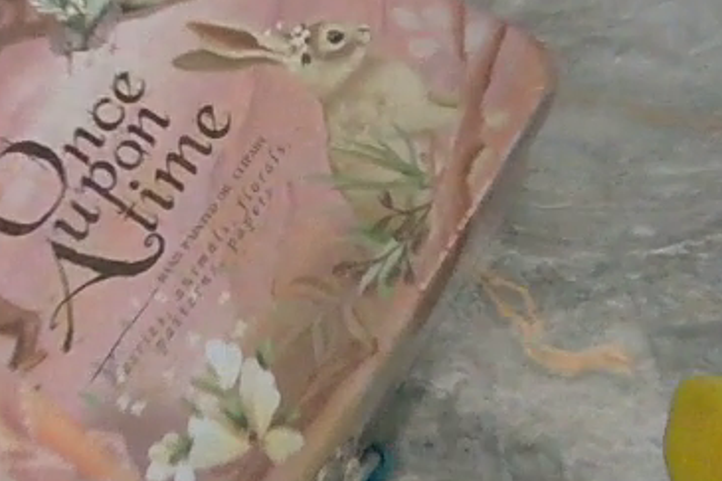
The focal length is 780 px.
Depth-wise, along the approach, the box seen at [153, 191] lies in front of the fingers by 11 cm.
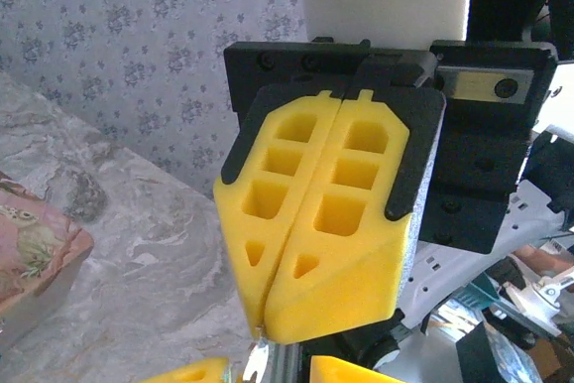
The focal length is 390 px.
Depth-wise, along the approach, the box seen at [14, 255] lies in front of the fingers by 19 cm.
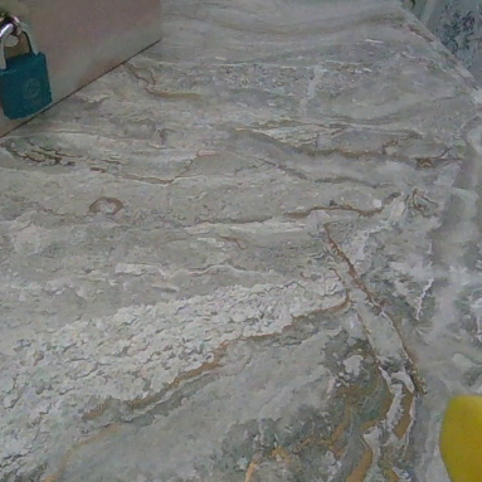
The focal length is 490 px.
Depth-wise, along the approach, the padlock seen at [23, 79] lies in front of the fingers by 17 cm.
